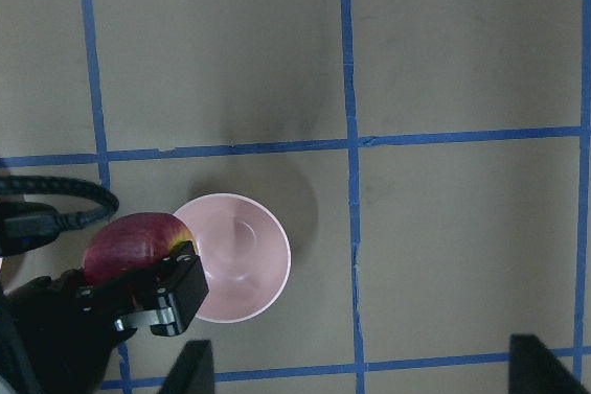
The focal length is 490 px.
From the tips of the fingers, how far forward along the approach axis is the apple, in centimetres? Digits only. 15.0
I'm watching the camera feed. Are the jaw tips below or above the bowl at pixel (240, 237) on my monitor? below
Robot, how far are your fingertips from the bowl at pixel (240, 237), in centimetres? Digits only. 33.7
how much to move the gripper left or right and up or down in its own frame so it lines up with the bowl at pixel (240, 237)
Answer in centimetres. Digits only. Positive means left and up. (+9.7, -3.9)
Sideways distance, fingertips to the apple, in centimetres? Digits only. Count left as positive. +13.1
